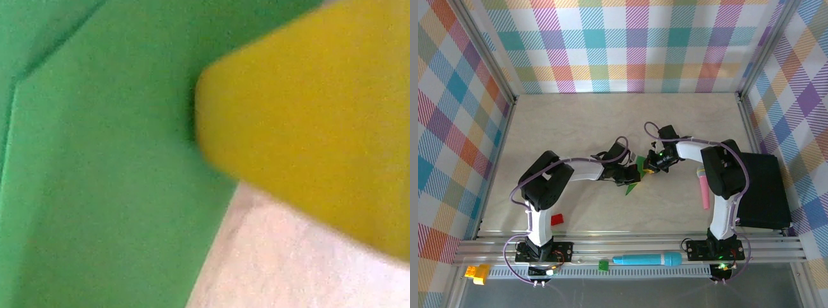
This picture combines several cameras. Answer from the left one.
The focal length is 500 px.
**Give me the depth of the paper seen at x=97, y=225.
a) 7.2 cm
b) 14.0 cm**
a)

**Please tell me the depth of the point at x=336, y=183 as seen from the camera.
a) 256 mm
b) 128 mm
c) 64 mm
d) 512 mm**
c)

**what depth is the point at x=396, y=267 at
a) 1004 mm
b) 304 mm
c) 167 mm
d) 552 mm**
c)

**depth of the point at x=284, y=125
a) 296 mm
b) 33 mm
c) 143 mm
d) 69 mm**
d)

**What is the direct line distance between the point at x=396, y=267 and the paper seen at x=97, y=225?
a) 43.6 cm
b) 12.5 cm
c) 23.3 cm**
b)

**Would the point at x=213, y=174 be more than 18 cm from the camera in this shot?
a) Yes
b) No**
b)

